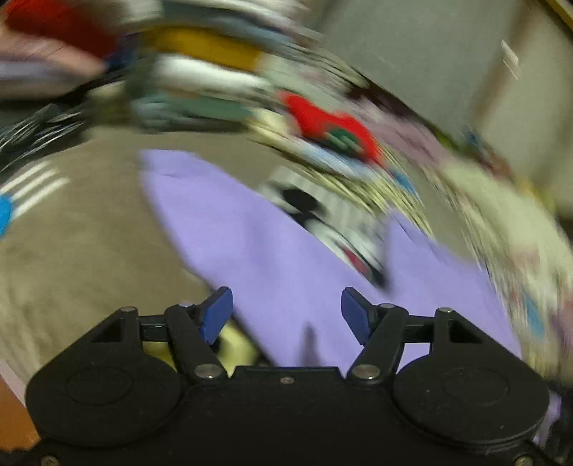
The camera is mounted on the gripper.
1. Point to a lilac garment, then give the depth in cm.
(x=272, y=258), 23.3 cm
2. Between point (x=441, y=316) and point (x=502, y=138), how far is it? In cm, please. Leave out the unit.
207.6
